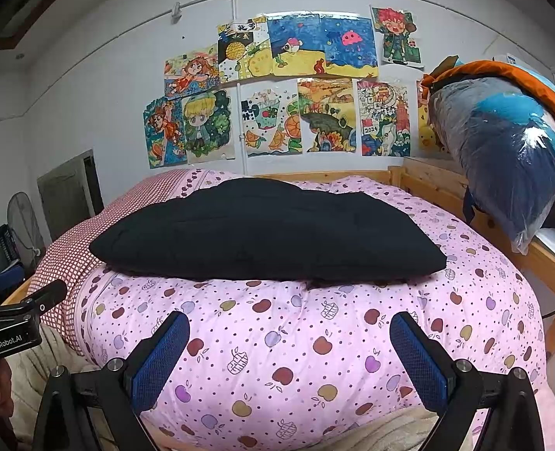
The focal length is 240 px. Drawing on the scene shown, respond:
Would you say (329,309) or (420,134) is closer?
(329,309)

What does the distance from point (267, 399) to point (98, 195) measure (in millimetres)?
1644

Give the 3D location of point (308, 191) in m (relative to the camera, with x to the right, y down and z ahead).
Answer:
(0.057, -0.063, 0.440)

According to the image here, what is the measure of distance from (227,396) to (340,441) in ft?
0.43

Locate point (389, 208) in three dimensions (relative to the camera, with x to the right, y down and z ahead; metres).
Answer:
(0.191, -0.031, 0.379)

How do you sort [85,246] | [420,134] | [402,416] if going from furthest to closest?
1. [420,134]
2. [85,246]
3. [402,416]

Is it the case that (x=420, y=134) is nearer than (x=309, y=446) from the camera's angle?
No

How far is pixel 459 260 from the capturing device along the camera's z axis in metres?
0.29

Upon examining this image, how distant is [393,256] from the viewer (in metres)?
0.27

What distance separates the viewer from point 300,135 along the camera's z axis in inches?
42.08

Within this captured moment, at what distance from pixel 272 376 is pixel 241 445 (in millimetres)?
96

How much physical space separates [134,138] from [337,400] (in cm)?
145.7

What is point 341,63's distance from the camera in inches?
36.10

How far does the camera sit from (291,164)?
1.12 m

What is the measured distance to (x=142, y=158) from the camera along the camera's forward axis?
1172 millimetres

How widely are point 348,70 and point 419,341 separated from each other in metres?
1.19

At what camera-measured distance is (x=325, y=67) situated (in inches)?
36.71

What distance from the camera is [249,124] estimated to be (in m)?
1.07

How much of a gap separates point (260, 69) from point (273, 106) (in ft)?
0.67

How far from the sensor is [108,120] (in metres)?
1.10

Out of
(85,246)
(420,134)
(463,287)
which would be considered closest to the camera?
(463,287)

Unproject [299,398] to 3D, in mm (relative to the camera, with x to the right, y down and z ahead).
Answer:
(20, 166, 187)

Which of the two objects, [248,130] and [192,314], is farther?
[248,130]
